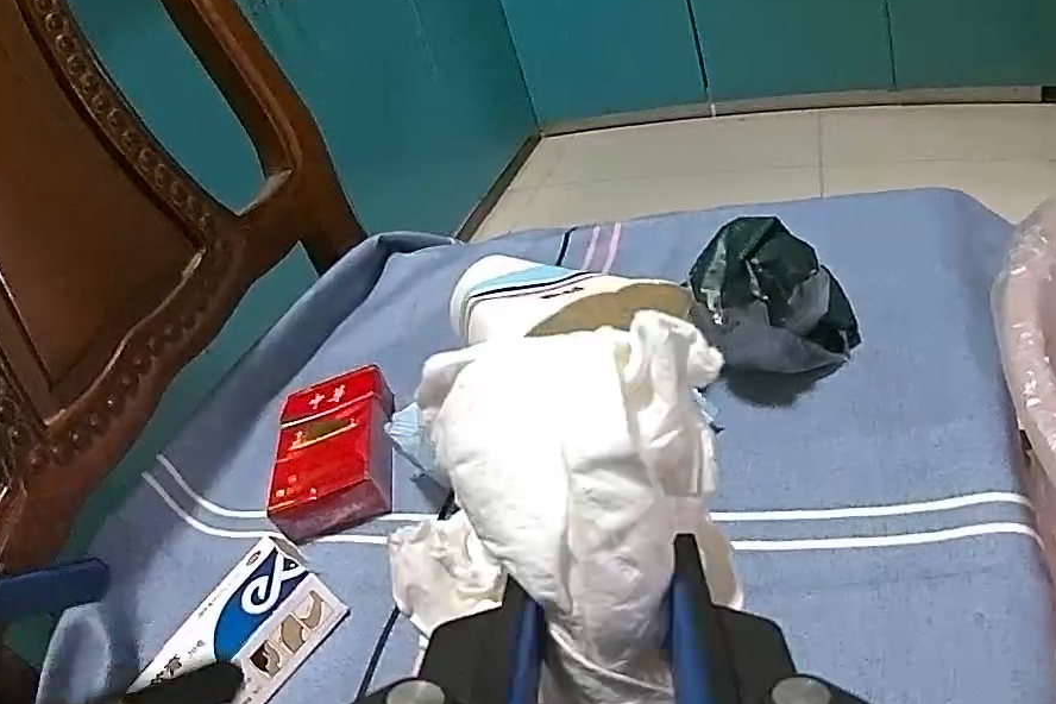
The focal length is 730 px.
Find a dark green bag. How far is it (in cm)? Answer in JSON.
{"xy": [777, 306], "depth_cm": 28.1}
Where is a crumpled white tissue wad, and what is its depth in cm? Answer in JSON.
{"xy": [584, 460], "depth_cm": 10.6}
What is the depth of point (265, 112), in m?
0.419
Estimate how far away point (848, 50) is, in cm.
141.1
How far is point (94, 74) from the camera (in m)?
0.300
